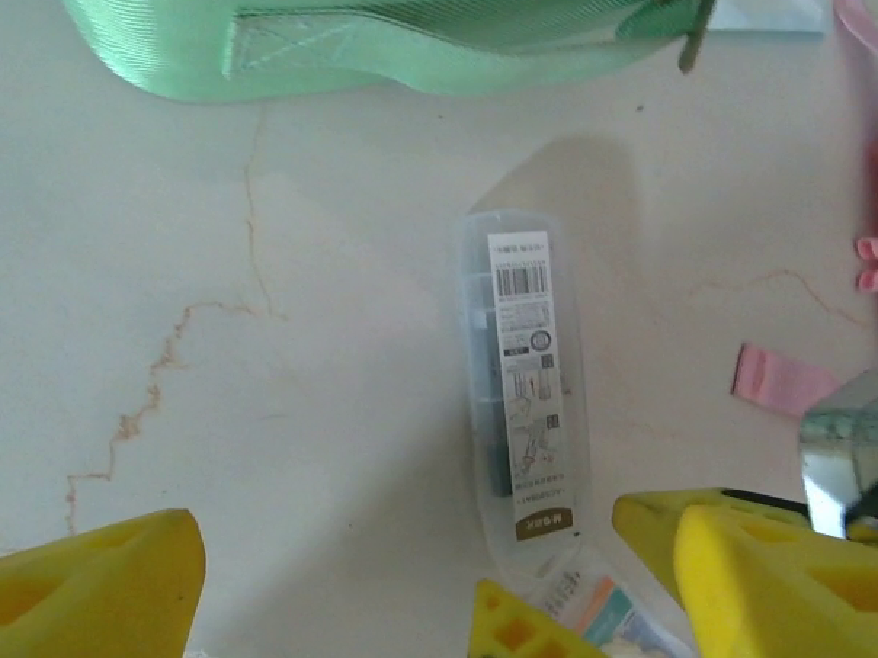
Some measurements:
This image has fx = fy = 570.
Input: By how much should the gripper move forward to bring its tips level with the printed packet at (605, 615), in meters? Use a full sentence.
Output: The along-axis distance from the fingertips to the printed packet at (605, 615) works out to 0.093 m.
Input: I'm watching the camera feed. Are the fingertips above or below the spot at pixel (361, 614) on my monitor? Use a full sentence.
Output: In the image, the fingertips are above the spot at pixel (361, 614).
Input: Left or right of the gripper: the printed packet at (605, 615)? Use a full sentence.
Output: With respect to the fingers, the printed packet at (605, 615) is located on the right.
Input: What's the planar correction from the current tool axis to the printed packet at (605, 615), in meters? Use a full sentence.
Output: The sideways and vertical offset from the gripper's axis to the printed packet at (605, 615) is 0.072 m right and 0.141 m down.
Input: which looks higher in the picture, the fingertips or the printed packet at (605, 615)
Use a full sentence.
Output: The fingertips are higher in the picture.
